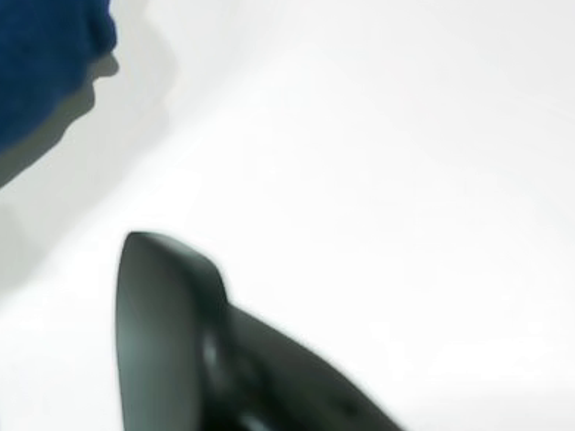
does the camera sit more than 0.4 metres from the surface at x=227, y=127 No.
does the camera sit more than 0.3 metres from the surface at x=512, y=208 No.
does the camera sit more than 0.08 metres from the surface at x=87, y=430 Yes.
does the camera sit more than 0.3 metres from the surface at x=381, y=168 No.
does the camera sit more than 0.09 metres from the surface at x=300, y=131 Yes.
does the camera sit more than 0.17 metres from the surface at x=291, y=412 No.
